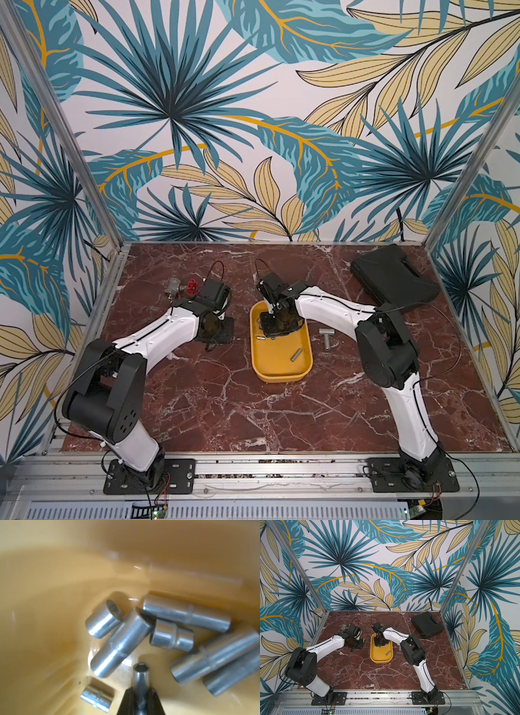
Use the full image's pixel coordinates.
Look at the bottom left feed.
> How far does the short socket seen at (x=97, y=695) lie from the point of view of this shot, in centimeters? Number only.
10.1
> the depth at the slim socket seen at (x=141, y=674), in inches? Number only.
3.3
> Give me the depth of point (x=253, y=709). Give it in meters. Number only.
0.078
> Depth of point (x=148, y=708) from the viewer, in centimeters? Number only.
7.4
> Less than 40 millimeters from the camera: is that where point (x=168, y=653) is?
no
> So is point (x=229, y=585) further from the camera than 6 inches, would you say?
no
